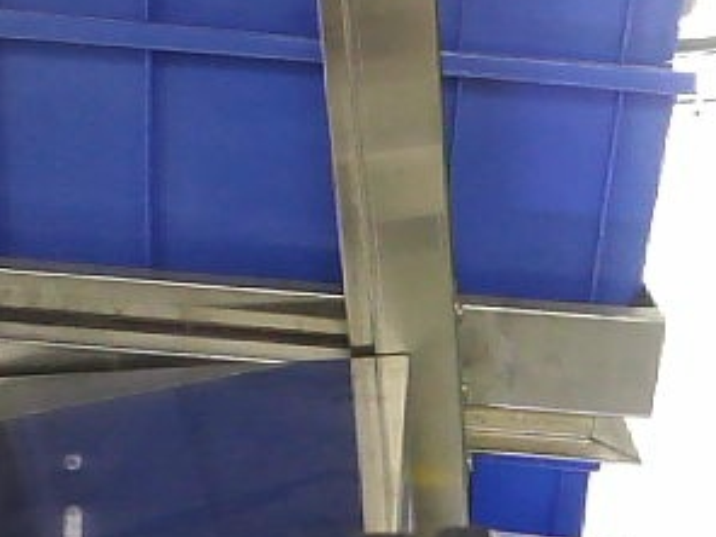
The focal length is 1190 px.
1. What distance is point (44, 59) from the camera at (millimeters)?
About 756 mm from the camera.
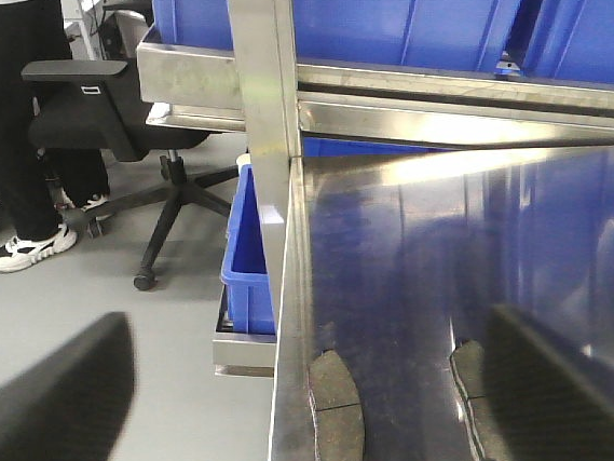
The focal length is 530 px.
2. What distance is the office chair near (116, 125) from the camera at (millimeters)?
About 1333 mm from the camera.
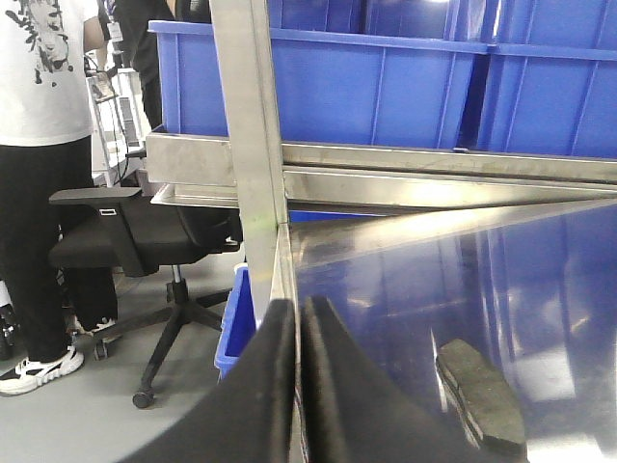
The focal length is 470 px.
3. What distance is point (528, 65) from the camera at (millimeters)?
About 670 mm from the camera.
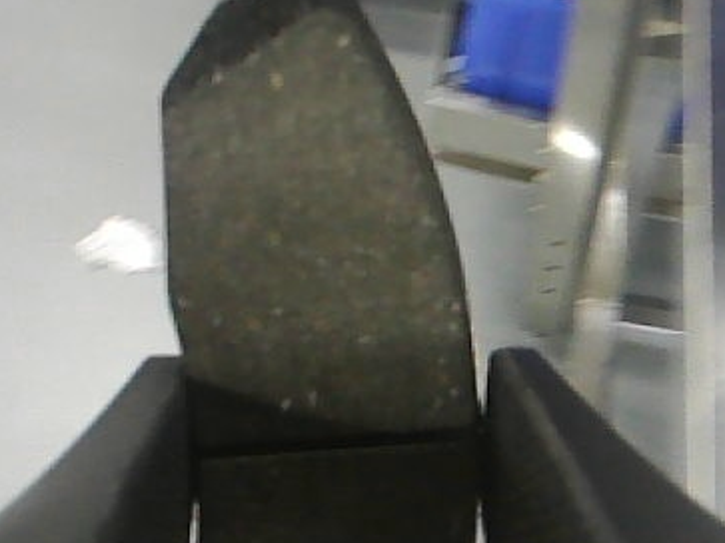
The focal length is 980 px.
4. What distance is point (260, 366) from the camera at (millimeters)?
About 121 mm from the camera.
